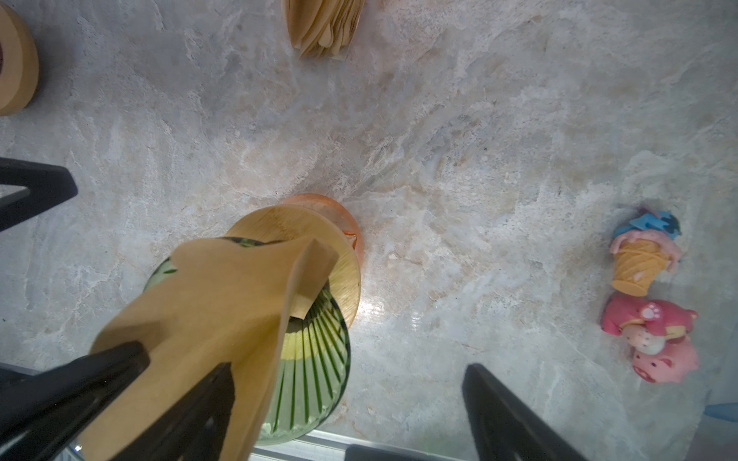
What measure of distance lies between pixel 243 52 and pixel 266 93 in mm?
41

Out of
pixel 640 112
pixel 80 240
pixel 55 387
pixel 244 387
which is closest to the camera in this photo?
pixel 55 387

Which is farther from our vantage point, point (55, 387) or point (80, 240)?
point (80, 240)

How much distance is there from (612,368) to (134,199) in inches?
20.53

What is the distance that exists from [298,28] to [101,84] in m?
0.213

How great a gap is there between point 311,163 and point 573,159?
9.63 inches

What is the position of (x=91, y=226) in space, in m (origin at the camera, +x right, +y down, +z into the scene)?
(-0.284, -0.004, 0.283)

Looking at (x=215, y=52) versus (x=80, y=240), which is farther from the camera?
(x=80, y=240)

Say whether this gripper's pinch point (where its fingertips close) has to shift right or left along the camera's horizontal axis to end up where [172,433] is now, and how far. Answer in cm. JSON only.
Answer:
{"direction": "left", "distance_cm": 4.1}

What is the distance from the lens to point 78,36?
255 mm

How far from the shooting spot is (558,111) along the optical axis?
23.2cm

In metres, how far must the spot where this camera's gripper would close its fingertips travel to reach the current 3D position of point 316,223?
0.089

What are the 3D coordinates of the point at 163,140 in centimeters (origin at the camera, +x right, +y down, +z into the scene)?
(-19.0, -8.6, 26.3)

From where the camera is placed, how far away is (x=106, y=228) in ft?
0.924

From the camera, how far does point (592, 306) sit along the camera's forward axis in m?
0.254

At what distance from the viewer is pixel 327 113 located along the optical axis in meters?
0.247

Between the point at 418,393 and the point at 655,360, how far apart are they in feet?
0.701

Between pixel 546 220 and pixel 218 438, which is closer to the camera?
pixel 218 438

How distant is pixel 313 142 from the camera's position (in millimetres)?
253

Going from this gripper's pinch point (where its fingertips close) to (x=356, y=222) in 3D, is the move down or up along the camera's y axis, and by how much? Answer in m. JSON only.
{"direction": "up", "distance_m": 0.057}

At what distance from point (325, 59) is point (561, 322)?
33.4 centimetres

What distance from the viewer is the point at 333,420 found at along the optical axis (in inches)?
11.58

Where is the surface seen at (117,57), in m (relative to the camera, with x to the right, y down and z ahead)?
(-0.229, -0.161, 0.255)

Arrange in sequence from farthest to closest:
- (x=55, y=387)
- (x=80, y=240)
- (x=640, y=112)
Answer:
(x=80, y=240) > (x=640, y=112) > (x=55, y=387)

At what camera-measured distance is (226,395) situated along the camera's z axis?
8.4cm

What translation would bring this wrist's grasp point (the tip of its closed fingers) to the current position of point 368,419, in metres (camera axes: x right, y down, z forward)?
(0.022, 0.150, 0.196)

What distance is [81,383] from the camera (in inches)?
2.85
